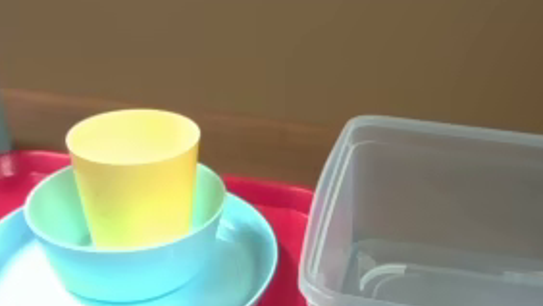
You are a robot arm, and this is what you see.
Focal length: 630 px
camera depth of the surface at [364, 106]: 24.0 in.
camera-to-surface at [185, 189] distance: 14.4 in.
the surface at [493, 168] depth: 14.8 in.
